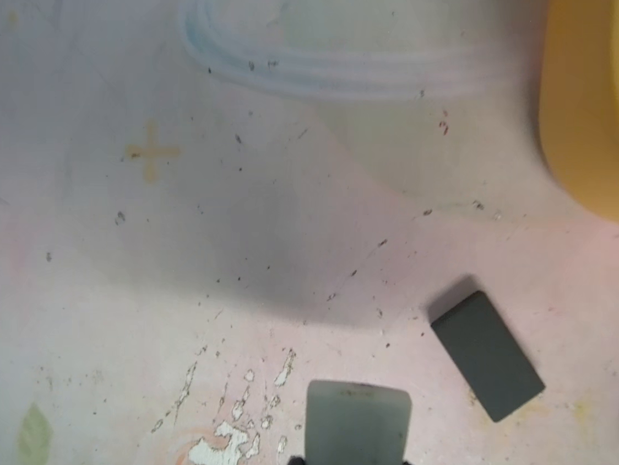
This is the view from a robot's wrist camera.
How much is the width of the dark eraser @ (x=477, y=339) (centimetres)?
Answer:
About 2.5 centimetres.
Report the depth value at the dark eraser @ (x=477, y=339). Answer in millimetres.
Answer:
About 150 millimetres.
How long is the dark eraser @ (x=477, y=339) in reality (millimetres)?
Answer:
About 45 millimetres.
